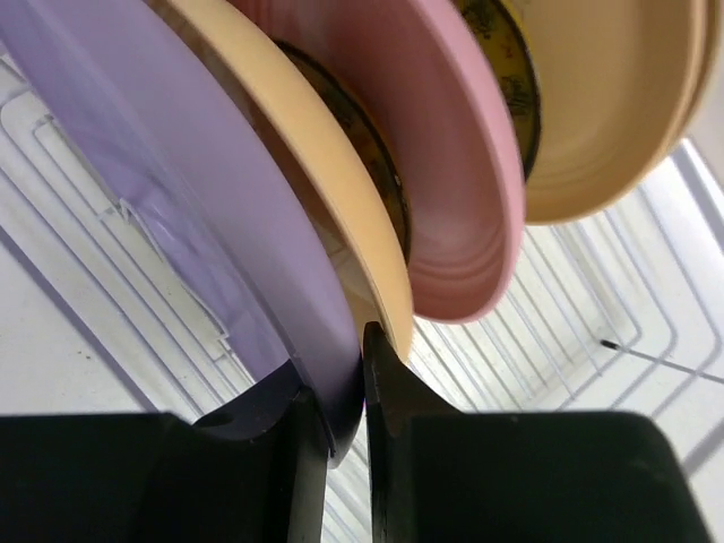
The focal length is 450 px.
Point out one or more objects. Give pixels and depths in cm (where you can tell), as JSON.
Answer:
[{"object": "yellow-tan plate", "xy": [307, 148], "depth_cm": 10.3}, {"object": "pink plate", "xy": [453, 170]}, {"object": "cream plate", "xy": [600, 102], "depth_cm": 22.3}, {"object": "lavender plate", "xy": [171, 170], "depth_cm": 8.1}, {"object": "dark amber patterned plate", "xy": [515, 68], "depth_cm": 22.7}]

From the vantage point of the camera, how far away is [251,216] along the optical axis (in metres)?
0.09

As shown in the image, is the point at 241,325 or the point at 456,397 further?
the point at 456,397

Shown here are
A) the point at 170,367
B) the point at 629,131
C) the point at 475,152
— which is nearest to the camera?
the point at 475,152

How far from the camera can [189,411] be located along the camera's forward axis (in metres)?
0.30

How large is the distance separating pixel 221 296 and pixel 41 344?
5.82 inches

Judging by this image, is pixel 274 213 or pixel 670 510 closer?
pixel 670 510

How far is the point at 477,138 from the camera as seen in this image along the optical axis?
0.514 feet

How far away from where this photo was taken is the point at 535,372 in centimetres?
36.6

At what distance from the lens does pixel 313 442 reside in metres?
0.10

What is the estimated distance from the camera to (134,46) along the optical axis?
80 mm

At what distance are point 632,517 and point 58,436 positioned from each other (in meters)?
0.04

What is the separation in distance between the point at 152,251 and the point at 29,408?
12.1 centimetres

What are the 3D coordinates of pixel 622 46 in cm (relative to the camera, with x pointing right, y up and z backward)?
(11.8, 10.4, -20.2)

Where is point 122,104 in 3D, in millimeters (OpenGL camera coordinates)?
(-42, 30, -78)

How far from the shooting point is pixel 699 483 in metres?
0.41

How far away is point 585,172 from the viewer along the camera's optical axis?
0.24 m

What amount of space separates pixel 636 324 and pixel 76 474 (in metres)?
0.45
